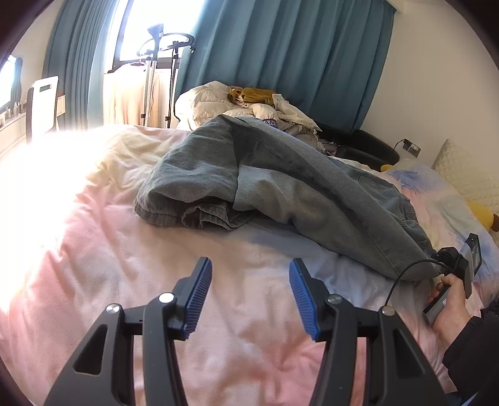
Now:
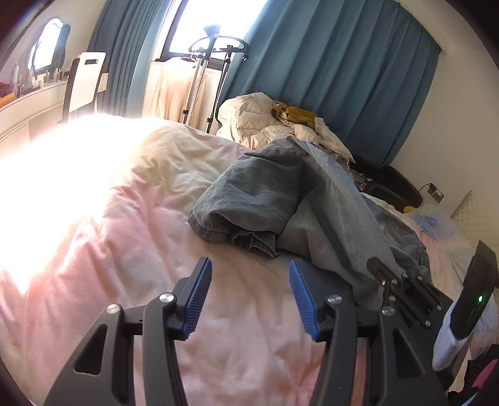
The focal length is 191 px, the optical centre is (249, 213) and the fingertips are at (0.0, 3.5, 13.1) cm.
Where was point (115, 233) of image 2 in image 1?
[69, 236]
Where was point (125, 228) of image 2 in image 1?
[78, 229]
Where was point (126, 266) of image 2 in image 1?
[80, 264]
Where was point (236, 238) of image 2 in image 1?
[185, 218]
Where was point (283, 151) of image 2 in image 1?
[217, 126]
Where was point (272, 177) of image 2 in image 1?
[210, 153]
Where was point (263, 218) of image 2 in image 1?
[203, 184]
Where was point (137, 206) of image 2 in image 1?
[89, 209]
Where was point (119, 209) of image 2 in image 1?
[73, 214]
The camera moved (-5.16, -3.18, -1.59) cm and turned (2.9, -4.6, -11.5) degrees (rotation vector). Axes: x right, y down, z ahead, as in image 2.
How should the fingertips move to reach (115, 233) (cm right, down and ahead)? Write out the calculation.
In image 1: (69, 236)
Lens distortion: too large to triangulate
Estimated depth ≈ 19.4 cm
Right of the camera ≈ -16.6 cm
Down from the camera ≈ 2.5 cm
Offset = (right, down, depth) - fingertips = (-16.6, 2.5, 19.4) - (0.0, 3.5, 13.1) = (-16.6, -1.0, 6.3) cm
Between the fingers? no
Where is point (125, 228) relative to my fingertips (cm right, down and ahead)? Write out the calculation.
In image 1: (78, 229)
Lens distortion: too large to triangulate
Estimated depth ≈ 20.8 cm
Right of the camera ≈ -16.0 cm
Down from the camera ≈ 1.9 cm
Offset = (right, down, depth) - fingertips = (-16.0, 1.9, 20.8) - (0.0, 3.5, 13.1) = (-16.0, -1.6, 7.7) cm
Between the fingers? no
